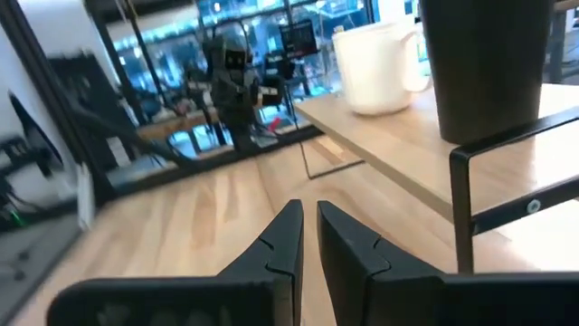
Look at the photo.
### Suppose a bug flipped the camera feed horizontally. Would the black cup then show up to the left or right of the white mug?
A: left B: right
A

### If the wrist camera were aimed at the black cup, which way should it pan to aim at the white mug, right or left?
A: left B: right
A

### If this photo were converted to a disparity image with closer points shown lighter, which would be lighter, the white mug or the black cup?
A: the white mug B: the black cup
B

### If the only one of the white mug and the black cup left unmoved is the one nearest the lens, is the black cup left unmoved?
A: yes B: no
A

